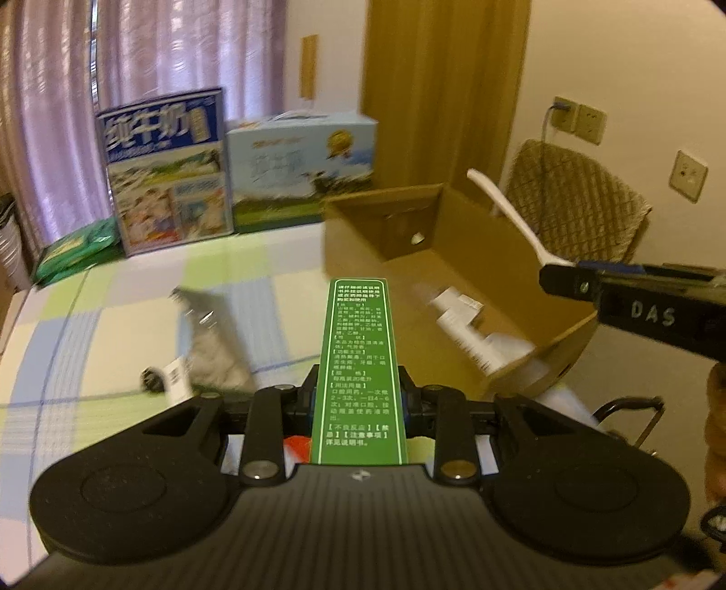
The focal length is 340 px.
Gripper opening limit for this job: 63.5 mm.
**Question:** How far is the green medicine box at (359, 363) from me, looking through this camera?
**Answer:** approximately 12.3 cm

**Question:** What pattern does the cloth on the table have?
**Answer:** A pastel check pattern

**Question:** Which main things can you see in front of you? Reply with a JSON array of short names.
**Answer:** ["narrow printed box", "open cardboard box", "milk cartons", "tablecloth", "chair", "curtains", "wall sockets", "black gripper"]

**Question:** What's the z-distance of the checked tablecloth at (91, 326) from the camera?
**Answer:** approximately 39.5 cm

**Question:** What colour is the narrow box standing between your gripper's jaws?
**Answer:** The narrow box is green with white writing.

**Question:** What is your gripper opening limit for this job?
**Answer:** 63.5 mm

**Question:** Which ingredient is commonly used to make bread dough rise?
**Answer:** Yeast

